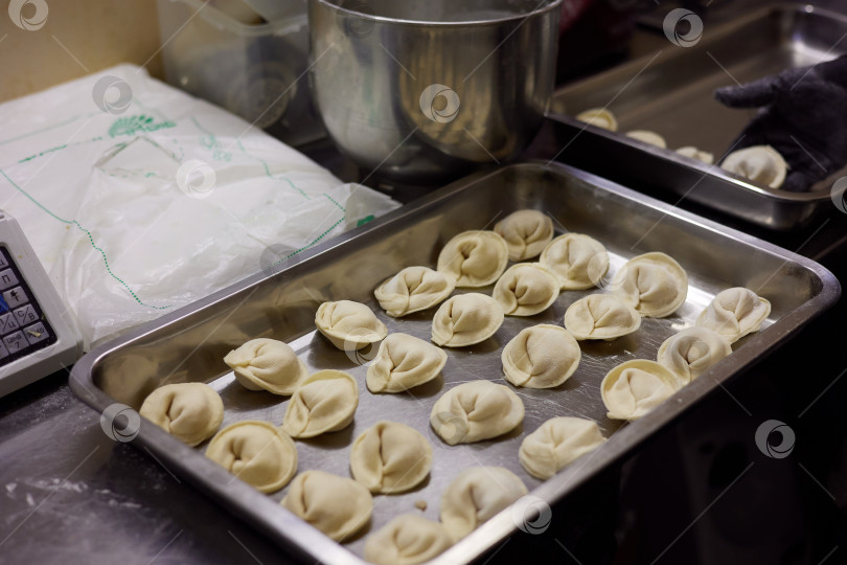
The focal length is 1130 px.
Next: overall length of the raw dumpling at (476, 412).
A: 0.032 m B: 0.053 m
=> B
